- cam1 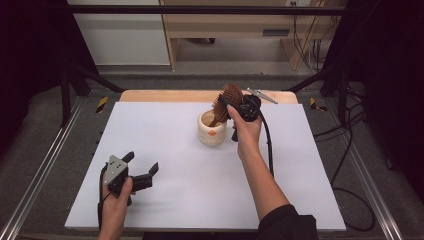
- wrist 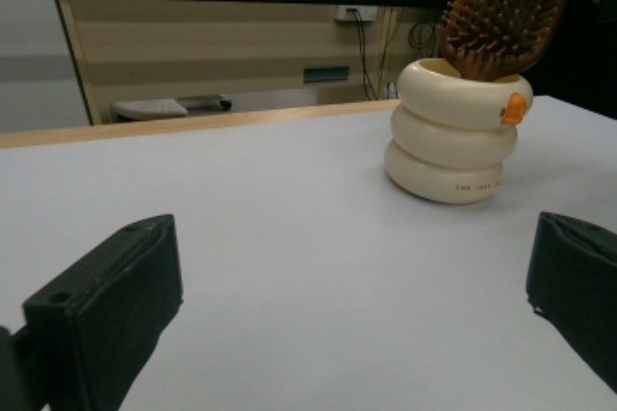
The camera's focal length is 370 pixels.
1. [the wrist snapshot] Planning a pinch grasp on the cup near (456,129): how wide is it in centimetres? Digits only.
9.8
